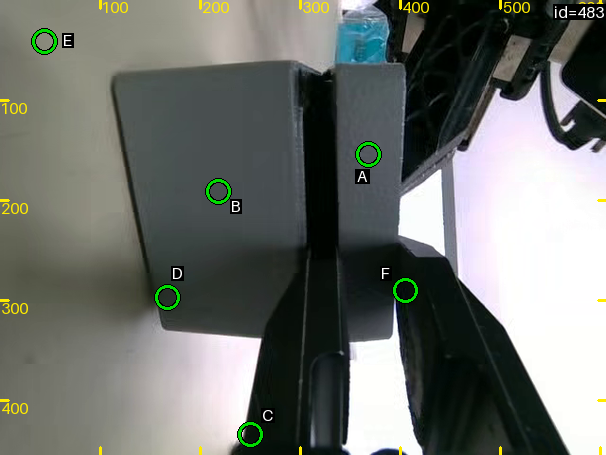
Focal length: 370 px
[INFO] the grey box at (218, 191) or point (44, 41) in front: point (44, 41)
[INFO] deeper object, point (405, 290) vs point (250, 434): point (405, 290)
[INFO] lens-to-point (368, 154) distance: 8.4 centimeters
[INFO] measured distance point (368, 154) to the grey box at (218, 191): 3.6 centimeters
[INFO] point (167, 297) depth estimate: 9.7 centimeters
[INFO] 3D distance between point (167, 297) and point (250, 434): 5.4 centimeters
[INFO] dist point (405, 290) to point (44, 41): 8.6 centimeters
